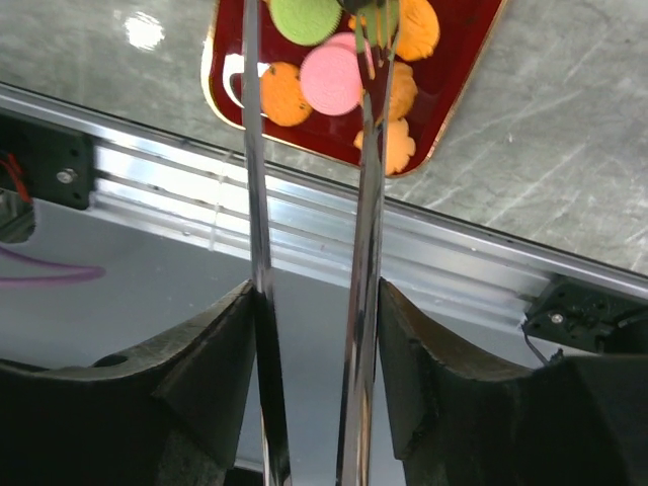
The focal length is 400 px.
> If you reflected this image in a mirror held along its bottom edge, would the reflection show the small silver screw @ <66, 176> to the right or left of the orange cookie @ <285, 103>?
Left
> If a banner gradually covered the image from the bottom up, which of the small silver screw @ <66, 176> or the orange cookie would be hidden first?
The small silver screw
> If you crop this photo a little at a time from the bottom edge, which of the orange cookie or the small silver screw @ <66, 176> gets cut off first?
The small silver screw
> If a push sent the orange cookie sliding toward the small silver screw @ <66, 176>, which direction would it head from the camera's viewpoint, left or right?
Left
